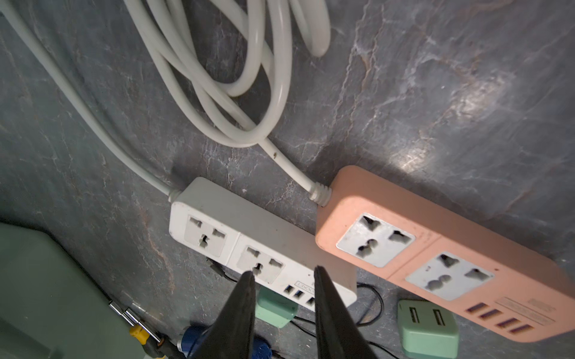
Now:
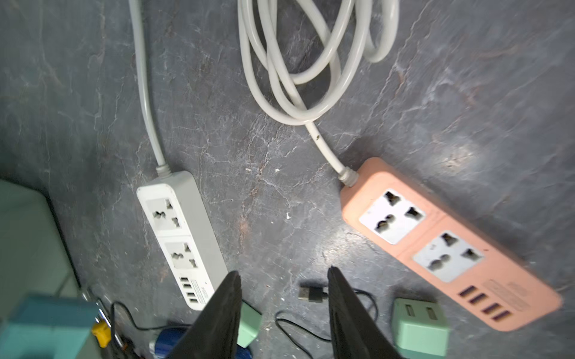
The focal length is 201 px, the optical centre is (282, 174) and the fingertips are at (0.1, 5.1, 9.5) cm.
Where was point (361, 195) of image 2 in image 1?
[333, 221]
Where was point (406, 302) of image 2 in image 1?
[411, 303]
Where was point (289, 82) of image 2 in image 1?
[222, 98]
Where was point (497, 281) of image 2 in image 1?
[513, 299]
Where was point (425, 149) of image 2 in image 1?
[411, 148]
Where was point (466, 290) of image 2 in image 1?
[475, 307]
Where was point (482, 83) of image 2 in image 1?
[484, 51]
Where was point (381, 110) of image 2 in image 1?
[347, 109]
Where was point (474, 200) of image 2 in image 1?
[482, 200]
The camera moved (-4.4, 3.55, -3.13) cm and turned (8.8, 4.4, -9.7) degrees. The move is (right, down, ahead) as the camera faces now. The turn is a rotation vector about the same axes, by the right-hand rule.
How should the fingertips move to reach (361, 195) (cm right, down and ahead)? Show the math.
In image 1: (333, 221)
Lens distortion: small
With the camera's turn undone = (333, 221) rotated by (-8.8, -4.4, 9.7) degrees = (308, 261)
Disparity in y = 261 - 195 = 66 px
Pixels from centre = 261 - 174 = 87 px
Depth = (focal length * move down - pixels from centre * move ahead) / disparity = (201 * 3.55 - 87 * (-3.13)) / 66 = (713.55 - (-272.31)) / 66 = 985.86 / 66 = 14.9 cm
Right of the camera = (x - centre x) * depth / focal length = (361 - 282) * 14.9 / 201 = 5.9 cm
Down from the camera = (y - centre y) * depth / focal length = (195 - 174) * 14.9 / 201 = 1.6 cm
From the fingertips = (right, down, depth) - fingertips = (5.9, 1.6, 14.9) - (0.1, 5.1, 9.5) = (5.8, -3.5, 5.4) cm
Between the fingers? no
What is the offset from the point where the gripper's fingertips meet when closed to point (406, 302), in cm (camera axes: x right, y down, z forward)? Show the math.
In image 1: (411, 303)
Lens distortion: small
With the camera's turn undone = (411, 303) rotated by (-8.8, -4.4, 9.7) degrees = (377, 366)
Disparity in y = 366 - 302 = 64 px
Pixels from centre = 366 - 174 = 192 px
Depth = (focal length * move down - pixels from centre * move ahead) / disparity = (201 * 3.55 - 192 * (-3.13)) / 64 = (713.55 - (-600.96)) / 64 = 1314.51 / 64 = 20.5 cm
Right of the camera ≈ 12.6 cm
Down from the camera ≈ 12.2 cm
From the fingertips = (right, down, depth) - fingertips = (12.6, 12.2, 20.5) - (0.1, 5.1, 9.5) = (12.5, 7.1, 11.0) cm
Between the fingers? no
